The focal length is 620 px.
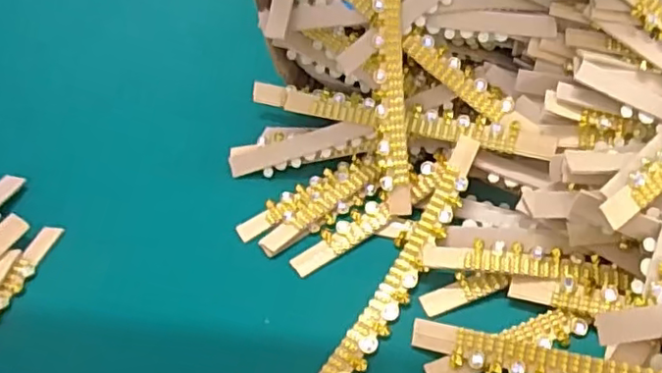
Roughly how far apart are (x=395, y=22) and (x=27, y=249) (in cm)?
29.6

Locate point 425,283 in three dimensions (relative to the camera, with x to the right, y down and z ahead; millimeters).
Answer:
(61, 61, 394)

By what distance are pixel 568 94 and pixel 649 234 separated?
4.18 inches

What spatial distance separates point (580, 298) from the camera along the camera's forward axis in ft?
1.168

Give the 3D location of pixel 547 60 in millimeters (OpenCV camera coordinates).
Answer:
(151, -87, 406)

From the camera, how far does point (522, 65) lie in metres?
0.429

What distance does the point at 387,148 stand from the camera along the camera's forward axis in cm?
41.6

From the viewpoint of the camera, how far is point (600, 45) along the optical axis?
1.271 ft

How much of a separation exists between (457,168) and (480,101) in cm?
4.9

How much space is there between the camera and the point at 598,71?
0.372 metres

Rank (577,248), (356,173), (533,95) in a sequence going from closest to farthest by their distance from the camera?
(577,248) < (533,95) < (356,173)

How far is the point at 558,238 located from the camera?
372 millimetres

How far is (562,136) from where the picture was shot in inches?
15.38

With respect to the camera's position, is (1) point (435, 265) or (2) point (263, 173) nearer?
(1) point (435, 265)

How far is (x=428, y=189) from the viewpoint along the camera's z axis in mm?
429

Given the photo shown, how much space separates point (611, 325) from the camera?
1.025 ft

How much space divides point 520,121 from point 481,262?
98 millimetres

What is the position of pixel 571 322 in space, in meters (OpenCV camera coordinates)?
(0.142, 0.080, 0.356)

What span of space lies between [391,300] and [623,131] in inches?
7.23

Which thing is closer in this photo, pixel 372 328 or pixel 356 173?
pixel 372 328

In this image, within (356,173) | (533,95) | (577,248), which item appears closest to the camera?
(577,248)

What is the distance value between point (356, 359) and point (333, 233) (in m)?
0.092

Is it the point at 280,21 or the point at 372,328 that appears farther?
the point at 280,21
